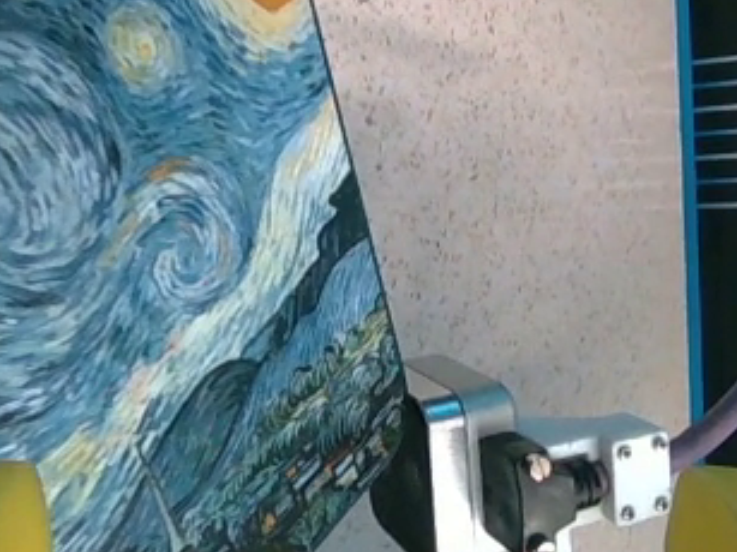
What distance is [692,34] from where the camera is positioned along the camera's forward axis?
71.3 cm

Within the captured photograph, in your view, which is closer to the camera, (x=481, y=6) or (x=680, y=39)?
(x=481, y=6)

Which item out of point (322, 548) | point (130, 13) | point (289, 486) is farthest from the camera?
point (322, 548)

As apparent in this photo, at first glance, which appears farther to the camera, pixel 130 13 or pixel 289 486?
pixel 289 486

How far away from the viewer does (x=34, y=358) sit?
13.2 centimetres

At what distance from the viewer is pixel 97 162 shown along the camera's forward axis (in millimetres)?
139

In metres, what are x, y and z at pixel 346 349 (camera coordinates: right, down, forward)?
(-0.005, 0.015, 0.195)

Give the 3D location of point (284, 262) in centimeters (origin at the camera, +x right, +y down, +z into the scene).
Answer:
(-1.6, -0.3, 17.7)

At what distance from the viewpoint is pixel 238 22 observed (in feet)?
0.54

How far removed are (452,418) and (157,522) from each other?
78 mm

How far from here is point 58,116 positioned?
0.13 m

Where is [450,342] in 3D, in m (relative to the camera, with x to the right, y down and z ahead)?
(0.033, 0.026, 0.384)

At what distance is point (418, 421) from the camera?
21.2cm

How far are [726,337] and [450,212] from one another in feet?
1.35

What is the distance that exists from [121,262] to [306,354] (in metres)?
0.05

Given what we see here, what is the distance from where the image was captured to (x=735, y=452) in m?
0.72

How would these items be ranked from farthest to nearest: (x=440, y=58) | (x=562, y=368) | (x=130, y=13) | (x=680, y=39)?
(x=680, y=39)
(x=562, y=368)
(x=440, y=58)
(x=130, y=13)

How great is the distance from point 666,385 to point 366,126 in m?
0.37

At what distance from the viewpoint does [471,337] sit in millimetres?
400

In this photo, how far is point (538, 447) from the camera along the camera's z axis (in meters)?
0.21

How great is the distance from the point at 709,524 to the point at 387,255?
0.26 metres

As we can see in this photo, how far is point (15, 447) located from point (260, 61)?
0.08 metres

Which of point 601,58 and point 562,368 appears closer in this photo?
point 562,368
